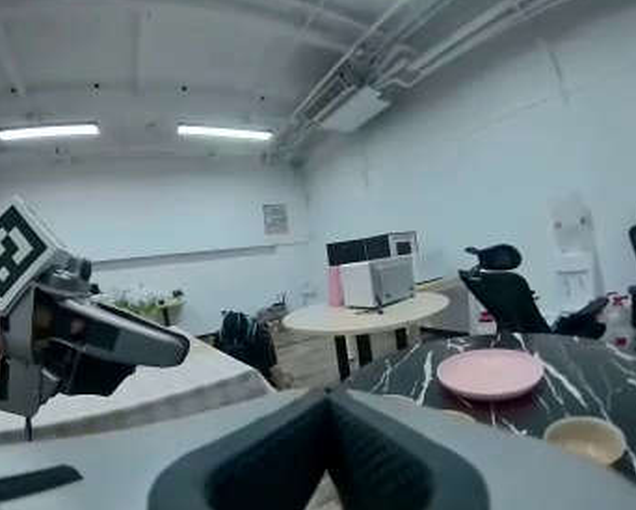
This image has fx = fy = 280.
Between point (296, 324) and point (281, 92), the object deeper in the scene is point (281, 92).
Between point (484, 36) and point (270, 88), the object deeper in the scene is point (270, 88).
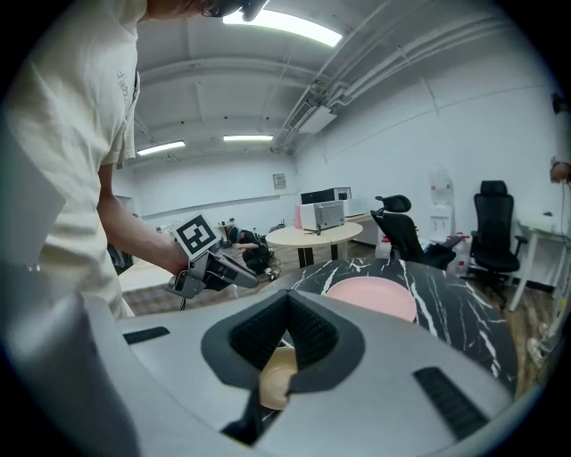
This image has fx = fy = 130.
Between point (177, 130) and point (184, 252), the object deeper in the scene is point (177, 130).
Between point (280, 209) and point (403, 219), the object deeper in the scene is point (280, 209).
